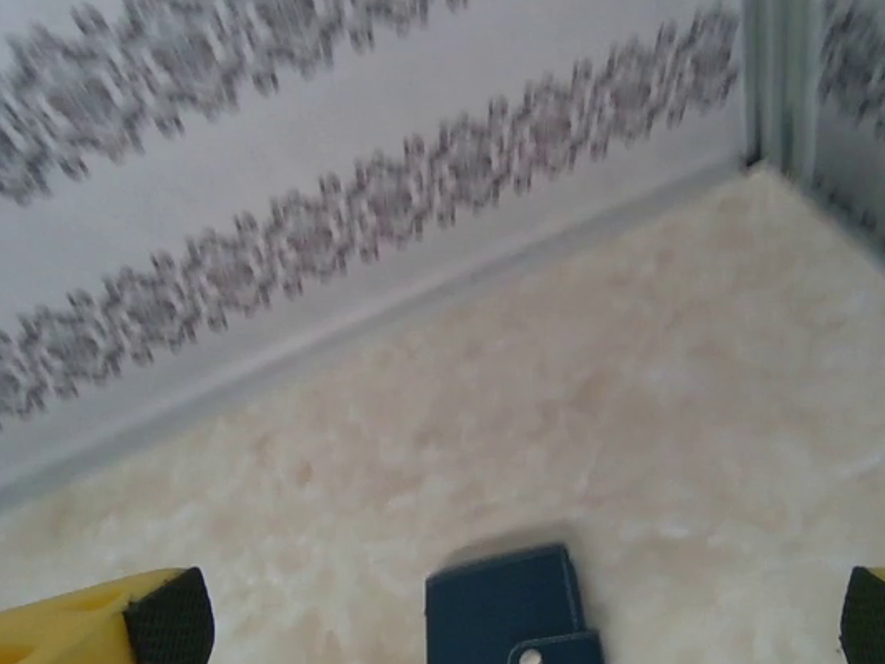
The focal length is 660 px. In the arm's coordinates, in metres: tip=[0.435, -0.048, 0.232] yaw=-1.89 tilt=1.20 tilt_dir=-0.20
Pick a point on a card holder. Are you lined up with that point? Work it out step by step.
Card holder: pixel (511, 648)
Where the gripper would land, going straight down: below the image
Gap right in the image ~ -0.066 m
Gap up in the image ~ 0.060 m
Image right, in the arm's axes = (cos(yaw), sin(yaw)) = (cos(-1.89), sin(-1.89)) = (-0.314, -0.949)
Image up, in the arm's axes = (-sin(yaw), cos(yaw)) = (0.949, -0.314)
Move = gap right * image right + gap up * image up = -0.066 * (-0.314, -0.949) + 0.060 * (0.949, -0.314) = (0.078, 0.044) m
Target = tip + move = (0.435, -0.048) + (0.078, 0.044) = (0.513, -0.004) m
Length of the move = sqrt(0.078**2 + 0.044**2) = 0.090 m
Lined up (within 0.02 m)? 0.090 >= 0.02, so no
